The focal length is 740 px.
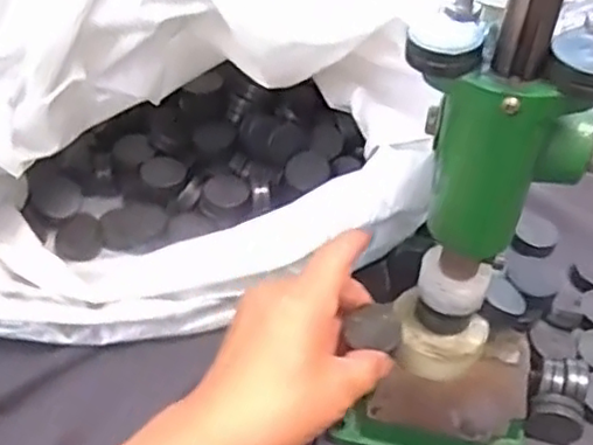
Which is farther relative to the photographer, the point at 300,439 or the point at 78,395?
the point at 78,395

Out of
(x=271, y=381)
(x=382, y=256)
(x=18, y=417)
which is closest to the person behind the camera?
(x=271, y=381)

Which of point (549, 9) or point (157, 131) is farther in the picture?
point (157, 131)

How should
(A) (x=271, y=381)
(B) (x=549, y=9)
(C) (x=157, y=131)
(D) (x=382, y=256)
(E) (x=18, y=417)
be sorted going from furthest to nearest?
(C) (x=157, y=131) > (D) (x=382, y=256) > (E) (x=18, y=417) > (A) (x=271, y=381) > (B) (x=549, y=9)

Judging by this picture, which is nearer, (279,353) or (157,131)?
(279,353)

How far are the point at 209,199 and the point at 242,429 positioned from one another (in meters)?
0.227

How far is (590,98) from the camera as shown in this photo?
0.312 metres

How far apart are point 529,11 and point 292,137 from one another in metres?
0.269

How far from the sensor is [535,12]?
0.967 feet

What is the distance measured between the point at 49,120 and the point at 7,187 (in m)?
0.098

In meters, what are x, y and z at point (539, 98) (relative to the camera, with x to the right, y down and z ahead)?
(0.102, -0.052, 0.309)

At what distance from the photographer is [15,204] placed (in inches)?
20.34

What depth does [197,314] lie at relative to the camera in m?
0.460

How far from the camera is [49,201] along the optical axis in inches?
21.47

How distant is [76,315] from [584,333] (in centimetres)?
33.0

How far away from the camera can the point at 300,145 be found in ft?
1.818

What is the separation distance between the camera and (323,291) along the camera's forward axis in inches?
14.33

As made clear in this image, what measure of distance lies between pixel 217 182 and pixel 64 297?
0.139 m

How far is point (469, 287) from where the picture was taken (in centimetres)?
40.6

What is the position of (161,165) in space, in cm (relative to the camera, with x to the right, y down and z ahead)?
(-9.9, -4.2, 54.0)

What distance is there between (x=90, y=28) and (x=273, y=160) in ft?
0.562

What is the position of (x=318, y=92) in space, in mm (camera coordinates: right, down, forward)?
(17, -101, 570)

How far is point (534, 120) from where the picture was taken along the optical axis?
320 mm
